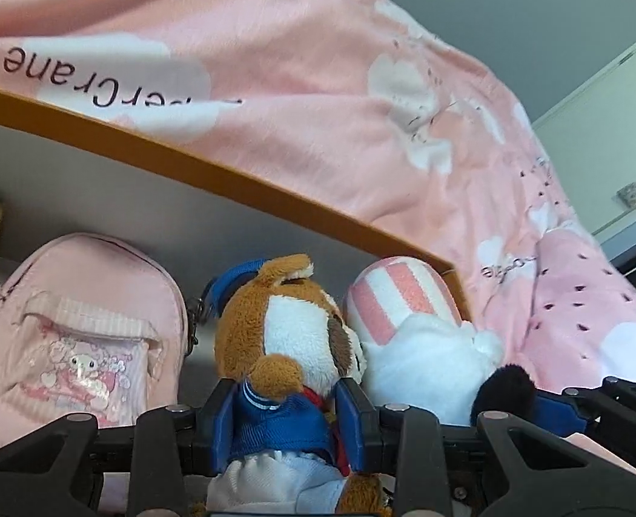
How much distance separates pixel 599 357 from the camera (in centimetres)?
38.7

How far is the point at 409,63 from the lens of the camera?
1.695ft

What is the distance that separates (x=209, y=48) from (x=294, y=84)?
3.43 inches

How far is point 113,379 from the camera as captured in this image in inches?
6.34

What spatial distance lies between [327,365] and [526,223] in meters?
0.703

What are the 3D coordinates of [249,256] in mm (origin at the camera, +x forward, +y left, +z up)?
(222, 34, 1)

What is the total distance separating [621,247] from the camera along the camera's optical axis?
1776 mm

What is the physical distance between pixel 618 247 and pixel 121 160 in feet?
7.251

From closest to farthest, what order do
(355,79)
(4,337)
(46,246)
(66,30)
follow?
(4,337)
(46,246)
(66,30)
(355,79)

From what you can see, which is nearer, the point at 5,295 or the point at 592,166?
the point at 5,295

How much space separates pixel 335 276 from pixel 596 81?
2.572m

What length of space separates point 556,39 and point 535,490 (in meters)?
2.450

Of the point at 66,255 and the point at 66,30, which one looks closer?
the point at 66,255

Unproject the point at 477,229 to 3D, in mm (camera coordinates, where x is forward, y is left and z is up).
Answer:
(584, -215, 41)

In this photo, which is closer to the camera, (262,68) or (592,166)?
(262,68)

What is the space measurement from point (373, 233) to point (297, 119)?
140 mm

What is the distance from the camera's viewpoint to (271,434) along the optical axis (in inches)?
4.76

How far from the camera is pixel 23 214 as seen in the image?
0.563 feet

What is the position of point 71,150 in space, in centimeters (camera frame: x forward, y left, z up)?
(15.2, 9.4, 4.3)

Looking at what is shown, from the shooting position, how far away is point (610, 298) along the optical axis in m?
0.440

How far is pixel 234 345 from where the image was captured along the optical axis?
0.138m

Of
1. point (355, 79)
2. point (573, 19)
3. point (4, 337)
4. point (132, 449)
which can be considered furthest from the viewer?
point (573, 19)

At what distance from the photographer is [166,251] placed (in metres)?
0.211
